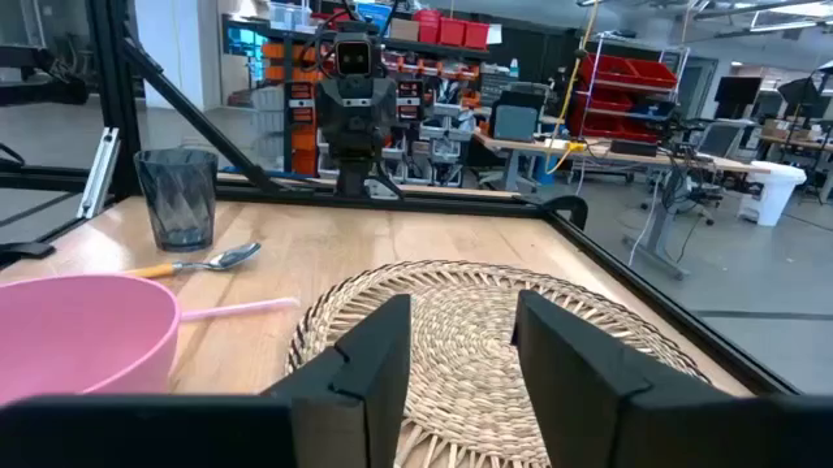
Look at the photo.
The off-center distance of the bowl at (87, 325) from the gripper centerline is 25 cm to the left.
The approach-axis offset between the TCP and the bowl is 17 cm.
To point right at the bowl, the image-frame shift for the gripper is down.
